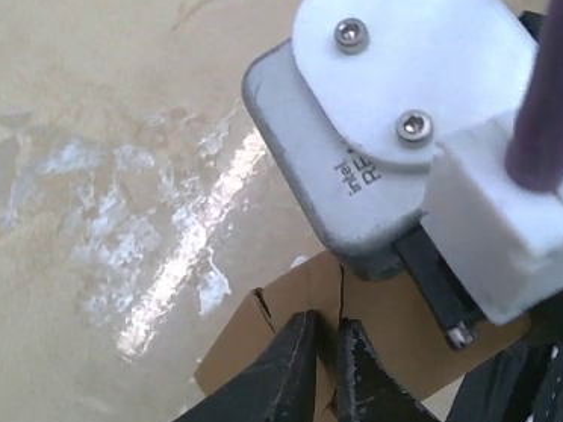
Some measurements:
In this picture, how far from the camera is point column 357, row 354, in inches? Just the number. 4.4
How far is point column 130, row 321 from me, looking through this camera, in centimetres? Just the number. 30.1
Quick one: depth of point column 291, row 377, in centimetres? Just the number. 10.2
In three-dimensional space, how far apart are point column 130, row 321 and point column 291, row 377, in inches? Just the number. 8.4
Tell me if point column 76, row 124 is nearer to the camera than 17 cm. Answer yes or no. No.
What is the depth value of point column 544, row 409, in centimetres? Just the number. 30.4
